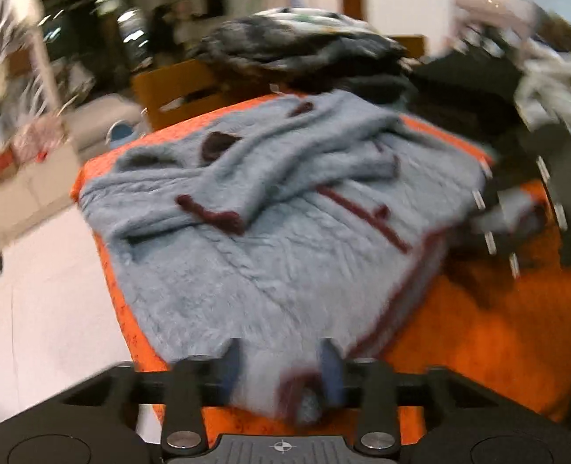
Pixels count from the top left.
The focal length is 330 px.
Q: Could you check if point (557, 168) is closer to the camera than 8 centimeters? Yes or no?
A: No
Q: Please tell me the depth of point (18, 131) as seen from the camera. [cm] A rough figure will do. Leave out the unit.
A: 166
Q: Under 20 centimeters from the camera, point (510, 336)? Yes or no?
A: No
Q: So how far is point (25, 241) from point (134, 54) (cm)? A rough figure will do. Leave out the unit.
A: 375
